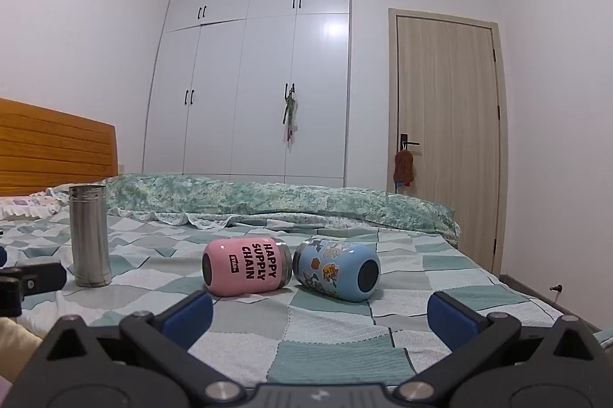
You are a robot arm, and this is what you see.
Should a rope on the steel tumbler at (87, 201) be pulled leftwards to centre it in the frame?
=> No.
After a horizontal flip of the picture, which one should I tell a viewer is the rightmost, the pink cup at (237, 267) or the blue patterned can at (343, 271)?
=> The pink cup.
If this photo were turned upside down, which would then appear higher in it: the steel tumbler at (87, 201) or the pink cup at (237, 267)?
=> The pink cup.
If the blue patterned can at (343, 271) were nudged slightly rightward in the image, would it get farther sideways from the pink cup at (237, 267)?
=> Yes.
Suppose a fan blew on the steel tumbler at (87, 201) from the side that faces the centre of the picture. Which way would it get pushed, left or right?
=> Left.
